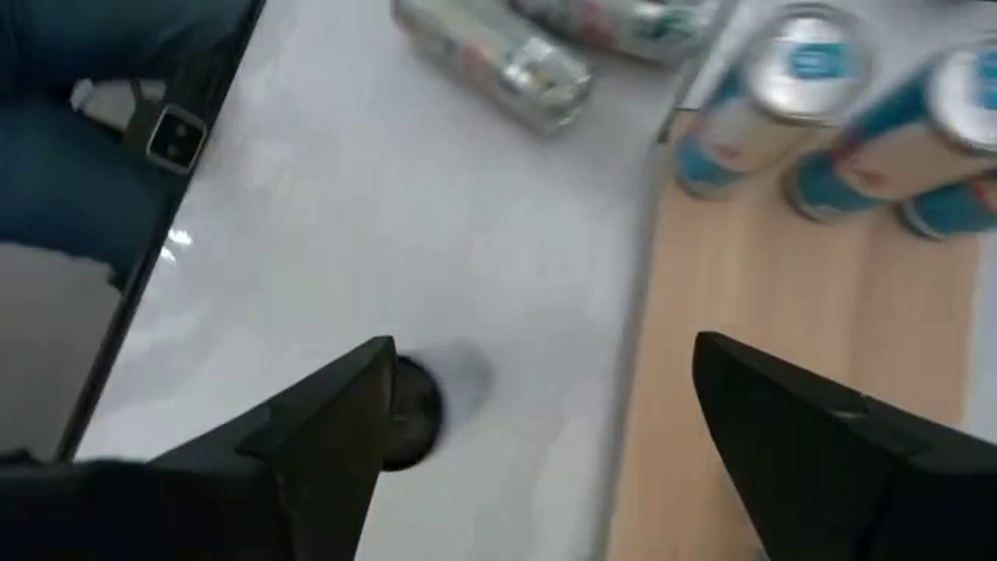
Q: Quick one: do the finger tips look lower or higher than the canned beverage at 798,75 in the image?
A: Lower.
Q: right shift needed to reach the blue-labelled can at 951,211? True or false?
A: True.
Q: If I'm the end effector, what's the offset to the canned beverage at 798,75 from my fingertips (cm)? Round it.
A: 12 cm to the right, 6 cm up, 13 cm forward.
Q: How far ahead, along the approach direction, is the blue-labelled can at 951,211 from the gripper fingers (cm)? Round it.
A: 17 cm.
